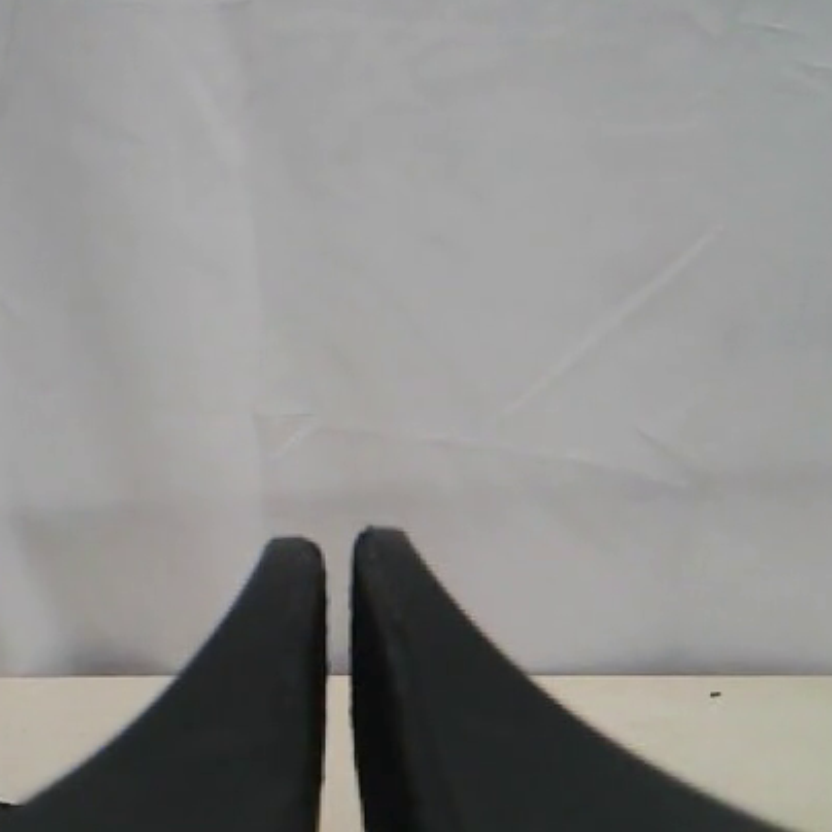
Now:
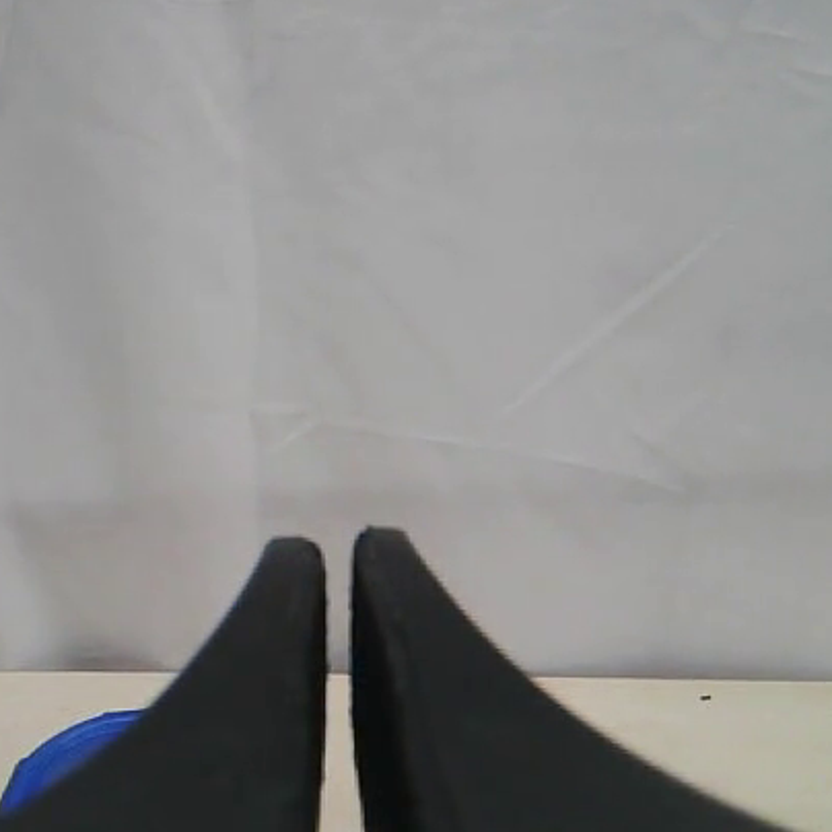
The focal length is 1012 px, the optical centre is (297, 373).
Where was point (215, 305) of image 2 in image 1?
[216, 308]
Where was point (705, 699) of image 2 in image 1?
[715, 695]
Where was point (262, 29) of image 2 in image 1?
[259, 32]
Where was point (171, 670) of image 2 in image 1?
[173, 672]
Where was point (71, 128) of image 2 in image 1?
[70, 134]
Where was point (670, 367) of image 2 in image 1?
[673, 364]
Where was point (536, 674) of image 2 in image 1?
[537, 673]
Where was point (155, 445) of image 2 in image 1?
[159, 449]
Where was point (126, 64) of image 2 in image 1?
[124, 69]
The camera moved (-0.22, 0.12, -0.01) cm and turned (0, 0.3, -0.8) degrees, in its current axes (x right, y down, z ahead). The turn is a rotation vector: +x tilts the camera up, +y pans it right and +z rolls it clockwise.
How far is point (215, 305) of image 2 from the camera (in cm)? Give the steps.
In image 1: (216, 308)
Lens distortion: small
With the camera's turn undone = (216, 308) rotated by (0, -0.3, 0.8) degrees = (212, 307)
Disparity in x = 212 − 215 = -3 px, too small to triangulate
Depth ≈ 66.6 cm
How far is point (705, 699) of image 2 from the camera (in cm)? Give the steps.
In image 1: (715, 695)
Lens distortion: small
With the camera's turn undone = (715, 695) rotated by (0, -0.3, 0.8) degrees = (704, 700)
Disparity in x = 704 − 705 = -1 px, too small to triangulate
Depth ≈ 64.3 cm
